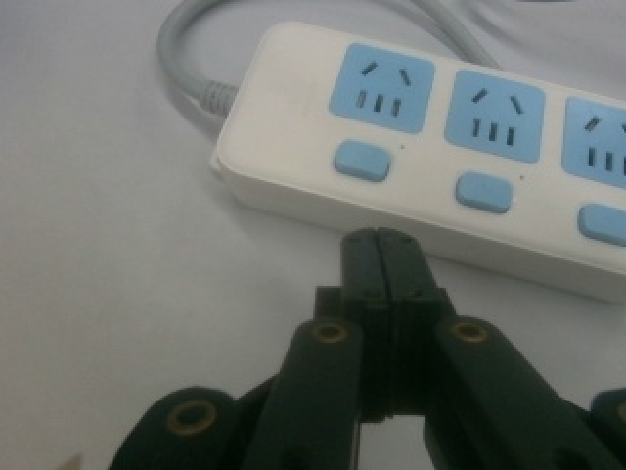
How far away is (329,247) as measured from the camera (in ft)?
0.542

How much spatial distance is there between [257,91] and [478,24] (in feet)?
0.410

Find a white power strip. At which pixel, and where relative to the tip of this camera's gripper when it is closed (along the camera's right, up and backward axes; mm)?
(472, 147), offset (41, 37, -35)

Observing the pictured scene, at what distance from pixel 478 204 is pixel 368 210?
0.119 feet

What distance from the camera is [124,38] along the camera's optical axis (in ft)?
0.656

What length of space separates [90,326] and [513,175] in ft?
0.518

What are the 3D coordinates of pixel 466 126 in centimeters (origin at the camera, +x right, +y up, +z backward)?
(5.5, 3.9, -14.9)

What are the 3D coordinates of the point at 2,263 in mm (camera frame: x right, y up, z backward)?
(-115, -11, -164)

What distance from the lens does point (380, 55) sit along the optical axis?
0.160m

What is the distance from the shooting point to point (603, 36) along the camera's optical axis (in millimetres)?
204

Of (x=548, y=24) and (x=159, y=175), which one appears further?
(x=548, y=24)

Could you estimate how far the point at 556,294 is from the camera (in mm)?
158

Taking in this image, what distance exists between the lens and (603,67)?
19.7 centimetres

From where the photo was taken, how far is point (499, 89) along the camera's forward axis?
0.155 metres

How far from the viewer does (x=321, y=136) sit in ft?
0.487

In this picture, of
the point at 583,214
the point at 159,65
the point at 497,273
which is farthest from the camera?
the point at 159,65

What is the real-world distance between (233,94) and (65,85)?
83 mm

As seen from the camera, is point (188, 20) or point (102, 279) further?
point (188, 20)
